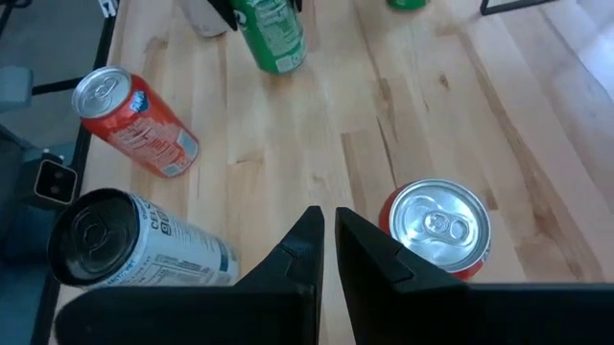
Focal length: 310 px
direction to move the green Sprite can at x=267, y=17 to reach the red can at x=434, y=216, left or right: right
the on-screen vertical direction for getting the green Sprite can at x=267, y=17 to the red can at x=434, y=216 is down
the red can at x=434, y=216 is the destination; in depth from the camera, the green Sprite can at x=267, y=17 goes closer
